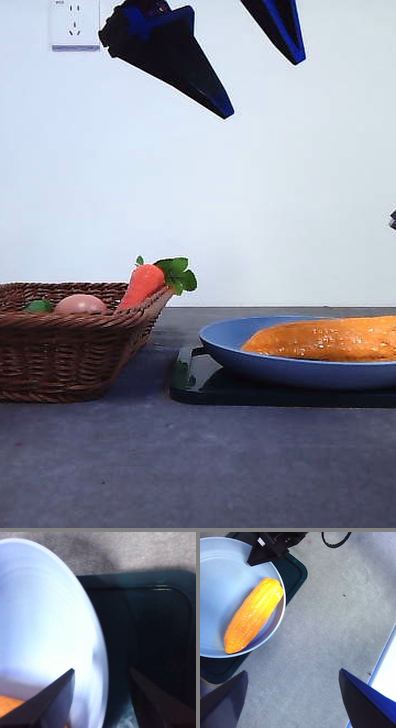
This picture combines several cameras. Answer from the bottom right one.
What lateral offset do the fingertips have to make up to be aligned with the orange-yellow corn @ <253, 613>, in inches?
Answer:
left: 2.5
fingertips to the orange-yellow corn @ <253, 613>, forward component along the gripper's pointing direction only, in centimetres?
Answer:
16.9
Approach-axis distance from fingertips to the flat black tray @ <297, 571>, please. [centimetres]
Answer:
28.7
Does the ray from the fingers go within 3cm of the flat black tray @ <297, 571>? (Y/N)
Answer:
N
